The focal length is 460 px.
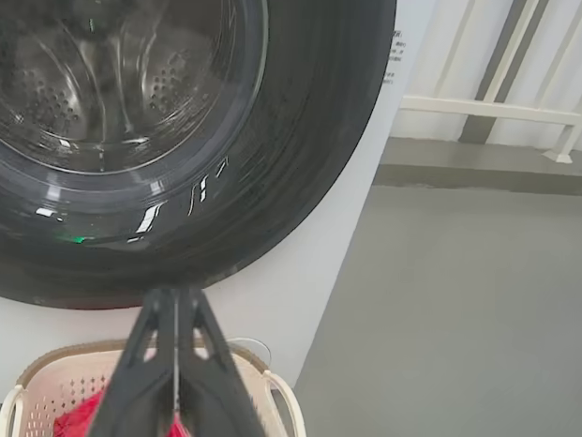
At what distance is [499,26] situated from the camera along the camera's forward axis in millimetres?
1480

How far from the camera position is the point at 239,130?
17.42 inches

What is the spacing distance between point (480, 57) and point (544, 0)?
0.195 meters

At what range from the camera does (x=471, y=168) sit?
1.518 m

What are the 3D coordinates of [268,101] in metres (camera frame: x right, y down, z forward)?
(-0.021, -0.106, 0.433)

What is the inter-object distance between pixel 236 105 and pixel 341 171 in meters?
0.115

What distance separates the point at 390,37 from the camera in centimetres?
40.2

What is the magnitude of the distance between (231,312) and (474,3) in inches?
48.81

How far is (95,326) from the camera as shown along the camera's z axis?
48.7 centimetres

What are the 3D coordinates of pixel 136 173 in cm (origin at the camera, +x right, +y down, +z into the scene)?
(-15.1, -4.5, 43.8)

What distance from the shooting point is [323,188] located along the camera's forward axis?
457 millimetres

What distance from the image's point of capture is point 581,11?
1.453m

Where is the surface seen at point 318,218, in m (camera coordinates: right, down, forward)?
(0.026, 0.000, 0.490)

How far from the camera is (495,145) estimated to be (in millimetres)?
1667

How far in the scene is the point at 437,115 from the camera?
154.7cm

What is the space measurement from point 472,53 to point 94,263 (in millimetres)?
1389

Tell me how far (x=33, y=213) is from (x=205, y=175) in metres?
0.173
